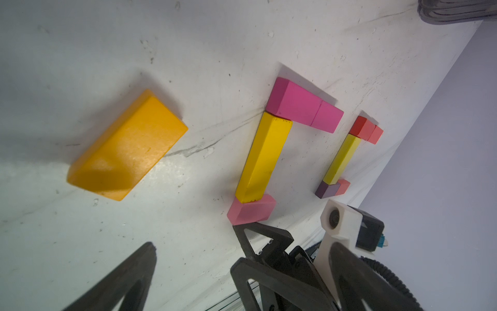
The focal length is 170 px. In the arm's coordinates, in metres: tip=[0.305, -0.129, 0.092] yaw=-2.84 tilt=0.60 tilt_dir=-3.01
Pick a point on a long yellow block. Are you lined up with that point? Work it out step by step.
Long yellow block: at (264, 157)
Where the gripper would land, going straight down: (195, 175)
Error right in the image ≈ 0.066 m
Error up in the image ≈ -0.001 m
Image right, in the arm's axes = (cos(yaw), sin(yaw)) = (cos(-2.84), sin(-2.84)) = (-0.955, -0.297)
Image up, in the arm's axes = (-sin(yaw), cos(yaw)) = (0.297, -0.955)
Move = error right · image right + error up · image up = 0.066 · (-0.955, -0.297) + (-0.001) · (0.297, -0.955) = (-0.063, -0.019) m
New position = tip + move = (0.305, -0.129) + (-0.063, -0.019) = (0.242, -0.148) m
Length of the move = √((-0.063)² + (-0.019)²) = 0.066 m
Lined up (within 0.02 m)? 0.066 ≥ 0.02, so no
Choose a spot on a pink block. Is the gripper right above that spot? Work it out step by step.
Pink block: at (251, 210)
Where the gripper would land, going straight down: (195, 175)
Error right in the image ≈ 0.052 m
Error up in the image ≈ -0.063 m
Image right, in the arm's axes = (cos(yaw), sin(yaw)) = (cos(-2.84), sin(-2.84)) = (-0.955, -0.297)
Image up, in the arm's axes = (-sin(yaw), cos(yaw)) = (0.297, -0.955)
Move = error right · image right + error up · image up = 0.052 · (-0.955, -0.297) + (-0.063) · (0.297, -0.955) = (-0.068, 0.045) m
New position = tip + move = (0.305, -0.129) + (-0.068, 0.045) = (0.237, -0.084) m
Length of the move = √((-0.068)² + 0.045²) = 0.082 m
Lined up (within 0.02 m)? 0.082 ≥ 0.02, so no
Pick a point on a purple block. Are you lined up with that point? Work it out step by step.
Purple block: at (327, 191)
Where the gripper would land, going straight down: (195, 175)
Error right in the image ≈ 0.226 m
Error up in the image ≈ -0.132 m
Image right, in the arm's axes = (cos(yaw), sin(yaw)) = (cos(-2.84), sin(-2.84)) = (-0.955, -0.297)
Image up, in the arm's axes = (-sin(yaw), cos(yaw)) = (0.297, -0.955)
Move = error right · image right + error up · image up = 0.226 · (-0.955, -0.297) + (-0.132) · (0.297, -0.955) = (-0.255, 0.059) m
New position = tip + move = (0.305, -0.129) + (-0.255, 0.059) = (0.050, -0.070) m
Length of the move = √((-0.255)² + 0.059²) = 0.262 m
Lined up (within 0.02 m)? 0.262 ≥ 0.02, so no
